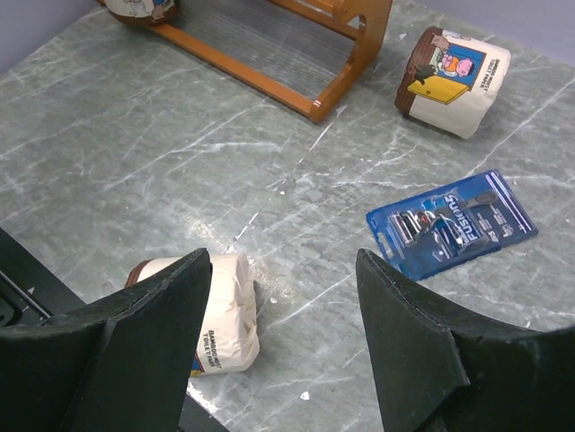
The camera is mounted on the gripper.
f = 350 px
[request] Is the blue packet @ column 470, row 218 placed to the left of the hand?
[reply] no
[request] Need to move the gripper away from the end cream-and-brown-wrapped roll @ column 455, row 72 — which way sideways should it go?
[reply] left
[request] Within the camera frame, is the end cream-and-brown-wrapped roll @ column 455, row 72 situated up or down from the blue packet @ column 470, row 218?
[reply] up
